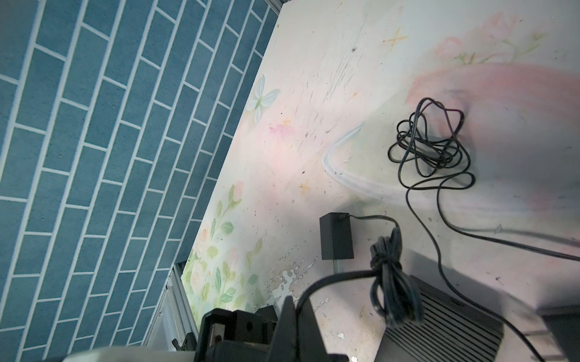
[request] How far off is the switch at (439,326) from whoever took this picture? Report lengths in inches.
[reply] 6.2 in
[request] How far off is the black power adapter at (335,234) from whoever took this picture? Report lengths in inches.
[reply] 9.4 in
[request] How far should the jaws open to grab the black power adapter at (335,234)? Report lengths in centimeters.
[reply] 3.7 cm
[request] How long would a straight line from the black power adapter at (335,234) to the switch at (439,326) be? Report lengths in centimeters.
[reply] 11.5 cm
